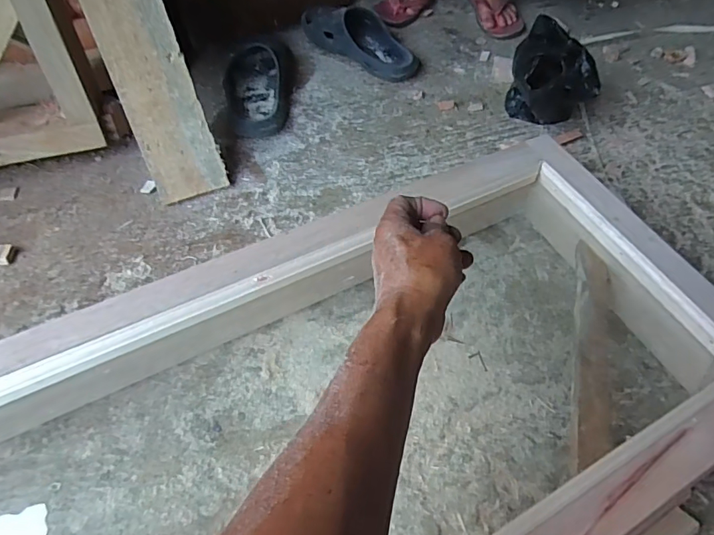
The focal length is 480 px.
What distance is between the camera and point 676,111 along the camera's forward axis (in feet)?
2.953

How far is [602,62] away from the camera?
38.84 inches

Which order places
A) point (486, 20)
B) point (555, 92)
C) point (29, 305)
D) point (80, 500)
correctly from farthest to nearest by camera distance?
point (486, 20) > point (555, 92) > point (29, 305) > point (80, 500)

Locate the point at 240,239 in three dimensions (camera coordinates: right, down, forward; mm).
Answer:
(-172, -41, 722)

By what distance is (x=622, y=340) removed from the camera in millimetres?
624

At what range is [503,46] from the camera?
1.010m

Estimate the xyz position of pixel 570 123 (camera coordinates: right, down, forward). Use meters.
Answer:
(0.398, -0.269, 0.874)

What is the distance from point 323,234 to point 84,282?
0.354m

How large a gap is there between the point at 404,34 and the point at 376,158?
39.5 cm

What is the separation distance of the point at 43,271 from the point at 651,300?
800 millimetres

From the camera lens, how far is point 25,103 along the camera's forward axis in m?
0.806

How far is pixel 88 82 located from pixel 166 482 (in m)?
0.617

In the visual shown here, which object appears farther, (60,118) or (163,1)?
(60,118)

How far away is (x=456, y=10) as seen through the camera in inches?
43.67

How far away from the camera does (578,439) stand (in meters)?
0.488

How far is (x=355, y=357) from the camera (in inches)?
11.19

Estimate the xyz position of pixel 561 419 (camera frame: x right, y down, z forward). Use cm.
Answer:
(24.8, 18.3, 56.8)

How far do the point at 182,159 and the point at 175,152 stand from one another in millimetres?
14

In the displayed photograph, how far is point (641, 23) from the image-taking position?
1.077m

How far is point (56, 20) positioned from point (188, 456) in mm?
613

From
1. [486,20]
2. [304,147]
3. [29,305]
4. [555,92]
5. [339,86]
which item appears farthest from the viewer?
[486,20]

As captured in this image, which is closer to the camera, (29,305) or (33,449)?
(33,449)

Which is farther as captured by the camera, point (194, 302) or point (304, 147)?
point (304, 147)
